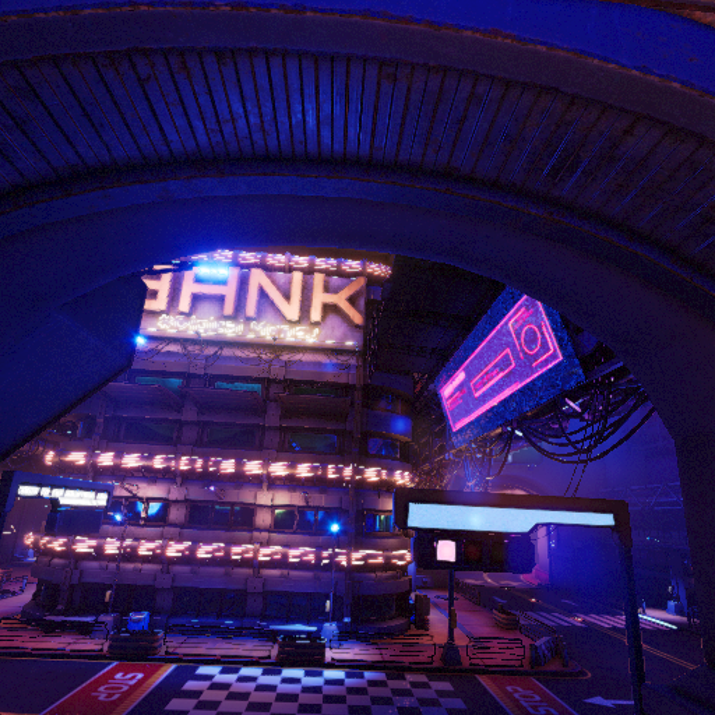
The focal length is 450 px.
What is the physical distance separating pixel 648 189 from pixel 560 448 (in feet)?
163

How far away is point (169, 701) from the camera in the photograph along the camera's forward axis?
15264 mm

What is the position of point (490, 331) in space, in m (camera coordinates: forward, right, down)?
(18.32, 5.44, -0.98)

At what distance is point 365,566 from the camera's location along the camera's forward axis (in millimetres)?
24871

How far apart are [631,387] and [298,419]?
18.6 meters

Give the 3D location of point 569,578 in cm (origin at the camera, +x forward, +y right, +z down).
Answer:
(4536, 2236, 2350)

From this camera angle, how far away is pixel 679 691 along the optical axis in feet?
23.4

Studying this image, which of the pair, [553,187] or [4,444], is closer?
[553,187]

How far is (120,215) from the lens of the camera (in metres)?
7.69

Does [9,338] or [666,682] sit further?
[666,682]

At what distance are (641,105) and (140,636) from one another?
24.9 m

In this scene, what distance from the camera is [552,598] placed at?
1649 inches

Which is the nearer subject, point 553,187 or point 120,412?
point 553,187

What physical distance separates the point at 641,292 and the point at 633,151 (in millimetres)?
2952

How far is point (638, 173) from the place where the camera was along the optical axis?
224 inches

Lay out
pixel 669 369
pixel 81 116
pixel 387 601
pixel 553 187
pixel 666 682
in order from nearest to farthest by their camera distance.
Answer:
pixel 81 116 < pixel 553 187 < pixel 669 369 < pixel 666 682 < pixel 387 601

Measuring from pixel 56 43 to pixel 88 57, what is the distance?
1.56ft

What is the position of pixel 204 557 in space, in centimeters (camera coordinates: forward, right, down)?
(2398, -846, 1116)

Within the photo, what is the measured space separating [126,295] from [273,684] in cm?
1599

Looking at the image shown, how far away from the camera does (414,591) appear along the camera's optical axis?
4044 cm

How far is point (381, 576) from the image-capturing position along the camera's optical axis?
25.1 metres

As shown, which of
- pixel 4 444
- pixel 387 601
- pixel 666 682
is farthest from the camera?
pixel 387 601

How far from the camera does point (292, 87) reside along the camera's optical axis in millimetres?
5512
